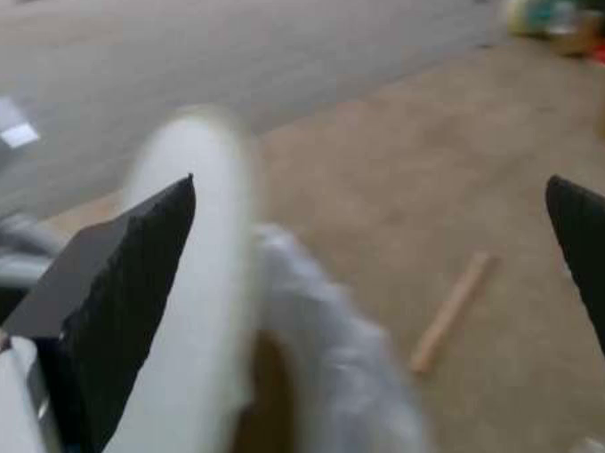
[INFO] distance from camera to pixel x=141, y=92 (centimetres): 151.6
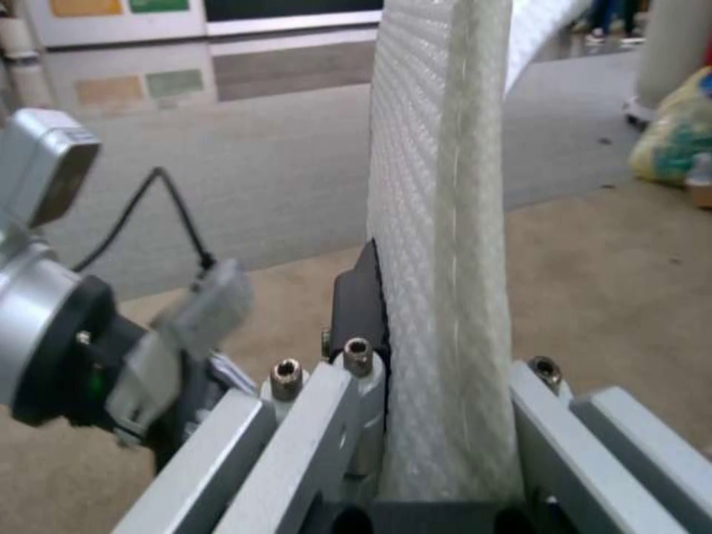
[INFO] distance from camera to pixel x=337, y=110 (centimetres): 242.0
